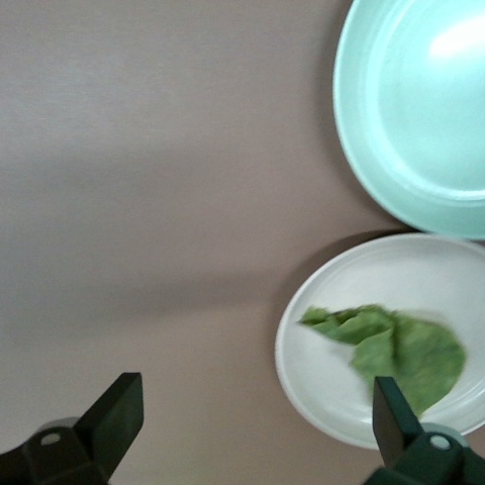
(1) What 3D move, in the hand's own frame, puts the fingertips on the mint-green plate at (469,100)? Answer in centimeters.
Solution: right 13.1 centimeters, up 14.9 centimeters, forward 10.2 centimeters
